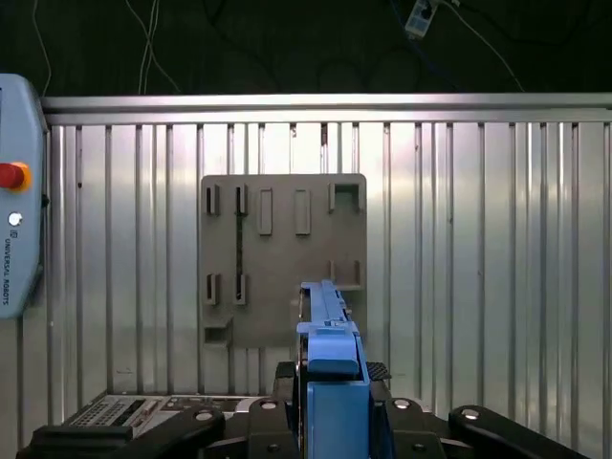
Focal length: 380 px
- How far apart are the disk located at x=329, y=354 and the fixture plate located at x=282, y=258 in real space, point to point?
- They're about 34.7 centimetres apart.
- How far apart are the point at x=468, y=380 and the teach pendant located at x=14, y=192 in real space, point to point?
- They're about 60.8 centimetres apart.
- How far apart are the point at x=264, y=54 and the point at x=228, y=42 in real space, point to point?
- They're about 13.5 centimetres apart.
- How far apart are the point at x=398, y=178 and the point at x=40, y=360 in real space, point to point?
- They're about 52.4 centimetres apart.
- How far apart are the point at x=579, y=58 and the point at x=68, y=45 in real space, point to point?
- They're about 179.5 centimetres apart.
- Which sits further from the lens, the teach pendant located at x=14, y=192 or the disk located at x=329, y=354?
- The teach pendant.
